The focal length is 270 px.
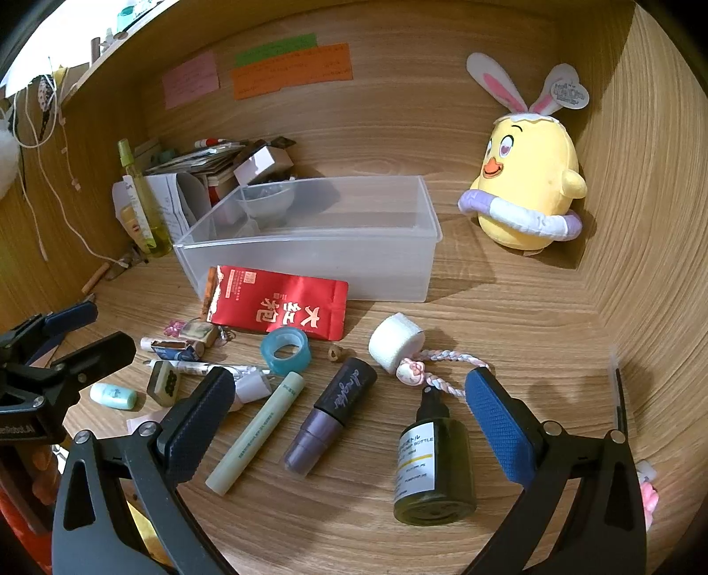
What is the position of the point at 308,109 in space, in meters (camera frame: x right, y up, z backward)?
(-0.065, 0.293, -0.362)

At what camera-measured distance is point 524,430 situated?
2.46 inches

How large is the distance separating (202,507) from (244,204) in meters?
0.376

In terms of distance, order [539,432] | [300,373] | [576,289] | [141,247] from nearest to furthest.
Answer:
[539,432] → [300,373] → [576,289] → [141,247]

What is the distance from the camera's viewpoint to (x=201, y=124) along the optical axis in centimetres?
39.8

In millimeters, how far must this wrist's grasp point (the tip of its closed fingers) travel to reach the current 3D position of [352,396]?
47

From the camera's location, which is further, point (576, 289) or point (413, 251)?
point (576, 289)

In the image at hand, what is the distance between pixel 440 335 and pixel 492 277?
11.0cm

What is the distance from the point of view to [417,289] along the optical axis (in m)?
0.246

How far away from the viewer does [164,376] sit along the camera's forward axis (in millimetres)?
184

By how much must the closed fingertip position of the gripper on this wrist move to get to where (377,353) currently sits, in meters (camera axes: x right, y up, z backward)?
(0.019, -0.005, -0.058)

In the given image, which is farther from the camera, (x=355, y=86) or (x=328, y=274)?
(x=355, y=86)

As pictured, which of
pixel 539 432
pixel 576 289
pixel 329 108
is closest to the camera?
pixel 539 432

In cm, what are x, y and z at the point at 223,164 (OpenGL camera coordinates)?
(-19.6, 20.1, -36.1)

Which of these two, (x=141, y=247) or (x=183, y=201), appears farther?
(x=141, y=247)

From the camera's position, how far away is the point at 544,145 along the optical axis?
20.3 centimetres

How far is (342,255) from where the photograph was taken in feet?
0.748

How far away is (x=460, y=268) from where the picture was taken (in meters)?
0.291

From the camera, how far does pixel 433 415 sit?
0.148 m

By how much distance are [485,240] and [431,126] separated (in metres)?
0.189

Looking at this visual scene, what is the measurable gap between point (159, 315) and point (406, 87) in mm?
457

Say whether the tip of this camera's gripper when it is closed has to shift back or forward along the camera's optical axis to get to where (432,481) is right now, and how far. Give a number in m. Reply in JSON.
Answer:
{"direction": "back", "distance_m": 0.032}

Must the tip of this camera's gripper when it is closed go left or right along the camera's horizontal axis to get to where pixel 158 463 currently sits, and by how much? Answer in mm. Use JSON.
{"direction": "left", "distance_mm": 53}

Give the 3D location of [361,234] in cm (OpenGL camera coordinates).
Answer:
(1.0, 4.6, -21.0)

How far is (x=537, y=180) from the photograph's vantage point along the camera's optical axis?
0.716 ft

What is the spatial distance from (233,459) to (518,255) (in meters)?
0.368

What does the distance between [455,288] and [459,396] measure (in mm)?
125
